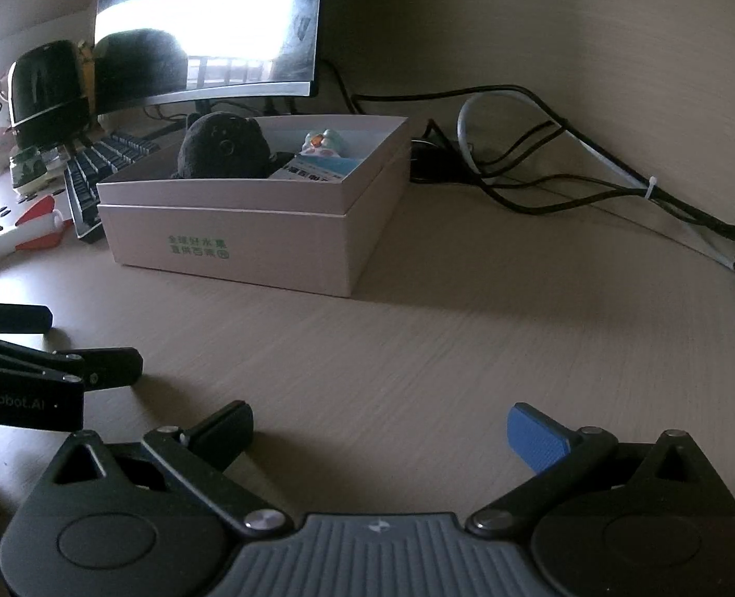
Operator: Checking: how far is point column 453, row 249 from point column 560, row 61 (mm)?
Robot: around 234 millimetres
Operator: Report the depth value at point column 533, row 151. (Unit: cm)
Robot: around 35.5 centimetres
